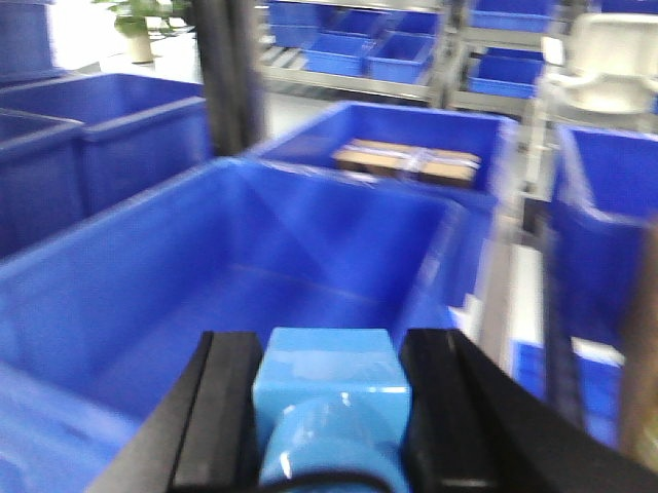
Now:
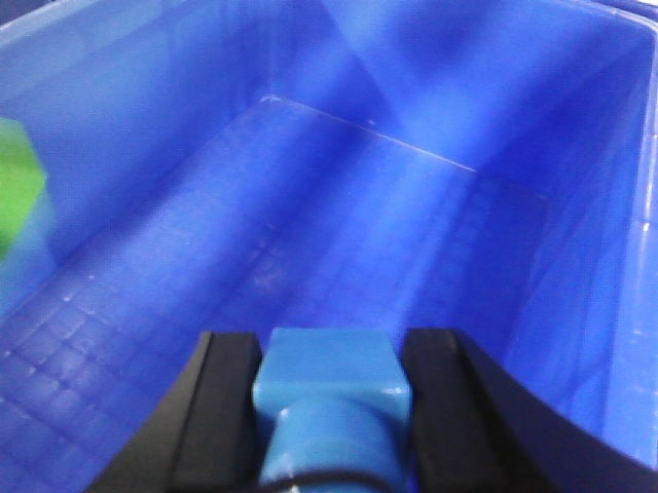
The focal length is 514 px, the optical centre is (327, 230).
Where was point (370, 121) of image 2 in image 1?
[304, 275]
